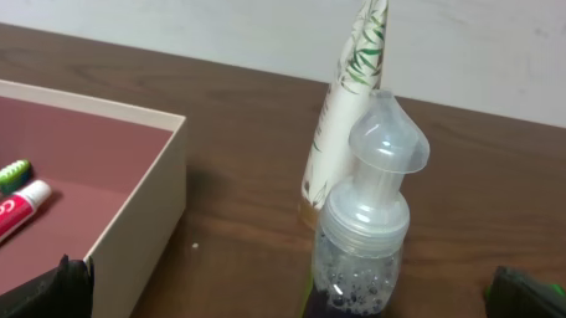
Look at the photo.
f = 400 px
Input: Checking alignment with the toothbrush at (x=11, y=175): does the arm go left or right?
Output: left
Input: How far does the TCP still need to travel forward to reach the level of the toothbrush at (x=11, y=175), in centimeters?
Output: 20.1
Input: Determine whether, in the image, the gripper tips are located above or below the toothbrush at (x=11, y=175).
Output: below
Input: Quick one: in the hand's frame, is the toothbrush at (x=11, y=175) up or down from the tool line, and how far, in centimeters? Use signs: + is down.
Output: 7.7
